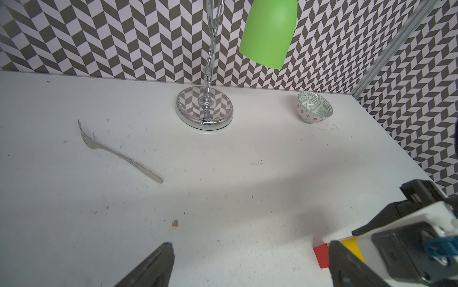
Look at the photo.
Q: how far sideways is the metal fork at x=93, y=145 from the tool tip
A: 26.7 cm to the left.
Q: how far ahead of the gripper tips is the metal fork at x=93, y=145 along its axis
A: The metal fork at x=93, y=145: 20.1 cm.
